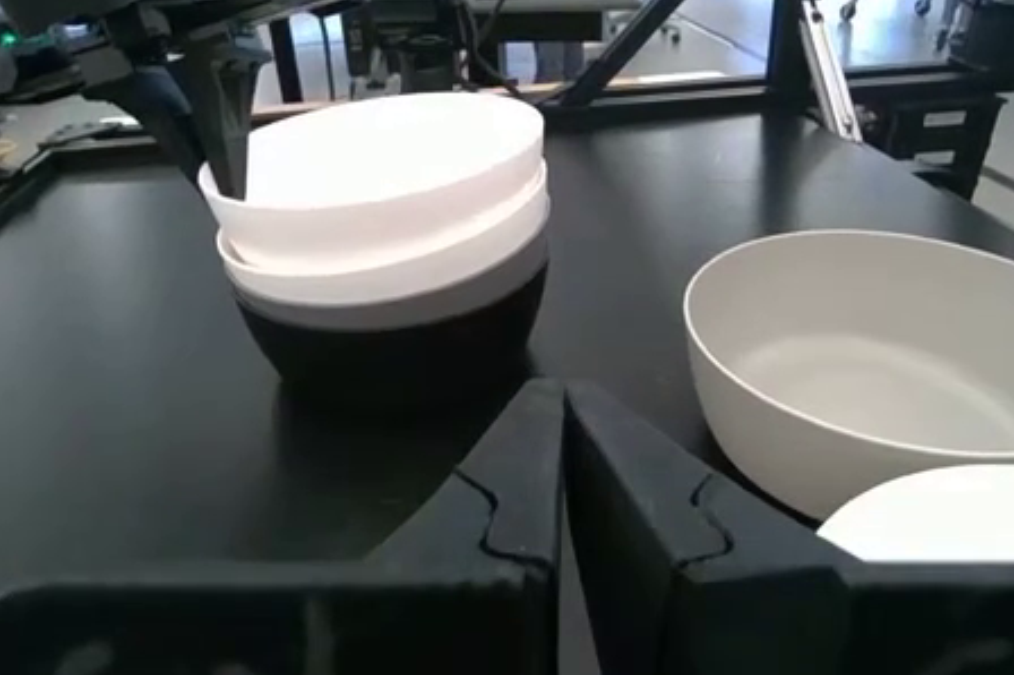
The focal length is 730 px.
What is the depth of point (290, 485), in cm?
31.0
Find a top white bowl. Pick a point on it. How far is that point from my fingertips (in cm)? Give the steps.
Where the fingertips would meet: at (562, 418), depth ≈ 11.0 cm
Top white bowl: at (381, 168), depth ≈ 40.1 cm
Forward = object depth - fingertip depth = 40.1 - 11.0 = 29.1 cm
Right of the fingertips ≈ -7.2 cm
Down from the fingertips ≈ -8.5 cm
Total distance = sqrt(forward^2 + right^2 + down^2) = sqrt(29.1^2 + (-7.2)^2 + (-8.5)^2) = 31.2 cm
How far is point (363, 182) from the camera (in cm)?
40.3
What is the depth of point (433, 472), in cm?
31.2
